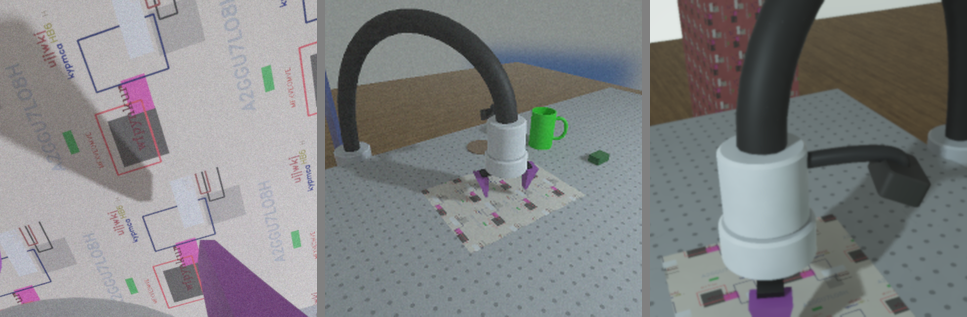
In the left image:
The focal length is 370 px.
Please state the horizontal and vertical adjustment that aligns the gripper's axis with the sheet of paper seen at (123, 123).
Shift it 0.4 in to the right and 2.0 in up.
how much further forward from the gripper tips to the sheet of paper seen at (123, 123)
About 0.7 in.
